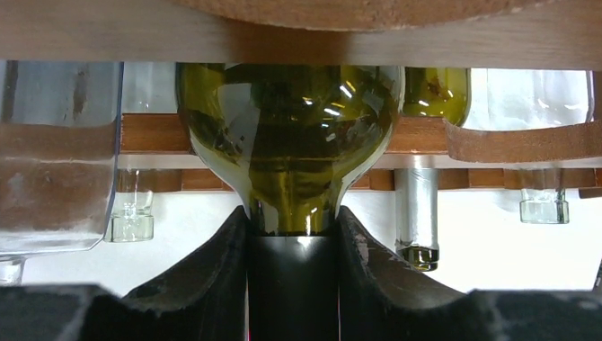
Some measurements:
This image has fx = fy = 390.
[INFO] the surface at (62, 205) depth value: 0.117m
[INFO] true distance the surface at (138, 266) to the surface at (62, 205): 0.174m
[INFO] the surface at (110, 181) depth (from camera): 0.137m
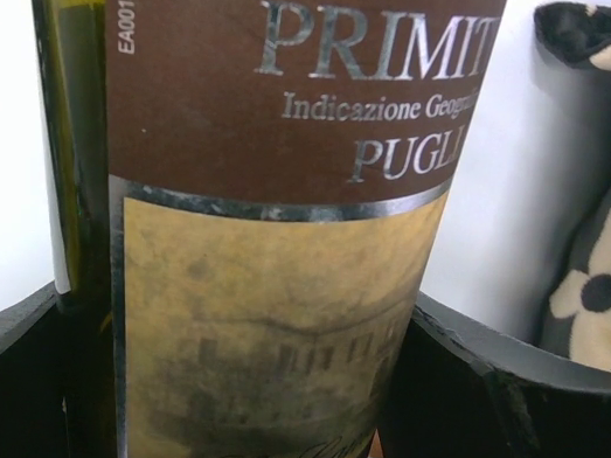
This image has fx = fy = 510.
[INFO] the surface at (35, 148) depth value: 0.247m
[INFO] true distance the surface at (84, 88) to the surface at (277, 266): 0.035m
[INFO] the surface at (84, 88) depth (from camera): 0.063m
